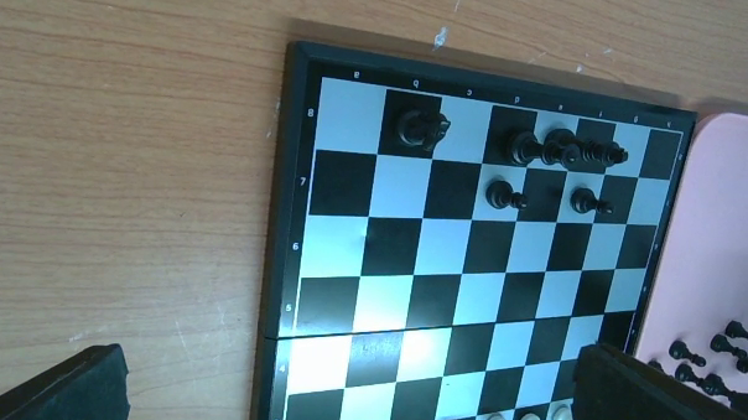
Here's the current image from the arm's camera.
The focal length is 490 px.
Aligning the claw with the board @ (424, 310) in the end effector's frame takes 4.1 cm to the right and 9.8 cm down.
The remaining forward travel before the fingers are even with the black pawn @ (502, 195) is 17.1 cm.
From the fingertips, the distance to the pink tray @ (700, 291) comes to 41.4 cm.
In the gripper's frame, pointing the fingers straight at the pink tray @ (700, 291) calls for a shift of 28.5 cm to the right and 16.0 cm down.
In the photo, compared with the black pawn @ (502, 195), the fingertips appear lower.
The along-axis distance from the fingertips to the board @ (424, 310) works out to 14.8 cm.
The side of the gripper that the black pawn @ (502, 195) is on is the right.
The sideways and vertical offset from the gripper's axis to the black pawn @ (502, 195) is 8.3 cm to the right and 3.7 cm down.
